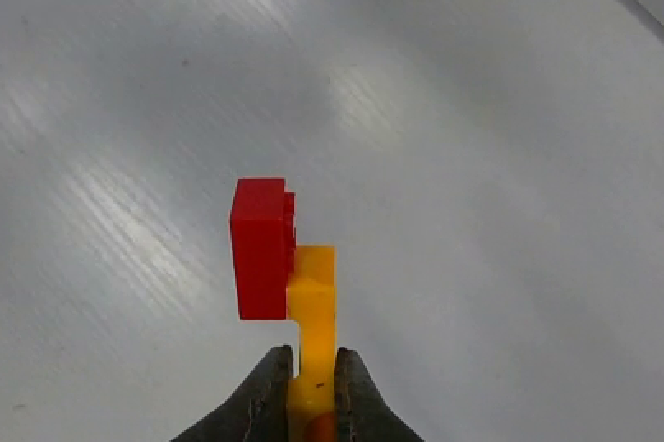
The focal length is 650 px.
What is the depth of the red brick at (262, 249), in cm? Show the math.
Physical span ≈ 2.8 cm
Endpoints: (262, 178), (262, 319)
Span in the image = 319 - 178 = 141 px
Depth = focal length · physical span / span in the image = 650 · 2.8 / 141 = 12.9 cm
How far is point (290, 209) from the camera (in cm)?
12.6
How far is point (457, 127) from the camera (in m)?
0.280
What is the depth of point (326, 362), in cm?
13.0
